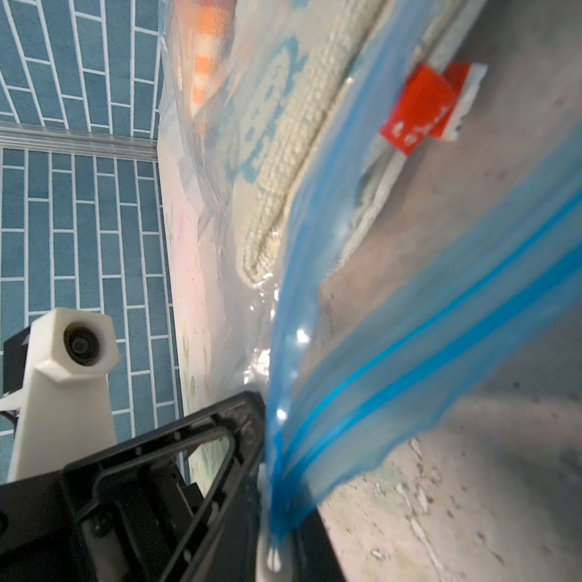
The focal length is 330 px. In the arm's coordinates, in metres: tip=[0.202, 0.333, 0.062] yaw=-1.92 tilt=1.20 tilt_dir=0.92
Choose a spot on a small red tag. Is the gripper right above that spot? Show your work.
Small red tag: pixel (428, 98)
Spot straight below the gripper: (403, 448)
Error right in the image ~ 0.013 m
Error up in the image ~ 0.097 m
Image right, in the arm's axes = (cos(yaw), sin(yaw)) = (cos(-1.92), sin(-1.92)) = (-0.342, -0.940)
Image up, in the arm's axes = (-sin(yaw), cos(yaw)) = (0.940, -0.342)
Move = error right * image right + error up * image up = 0.013 * (-0.342, -0.940) + 0.097 * (0.940, -0.342) = (0.087, -0.045) m
New position = tip + move = (0.202, 0.333) + (0.087, -0.045) = (0.289, 0.288) m
Length of the move = sqrt(0.087**2 + (-0.045)**2) = 0.098 m
Lined up (within 0.02 m)? 0.098 >= 0.02, so no
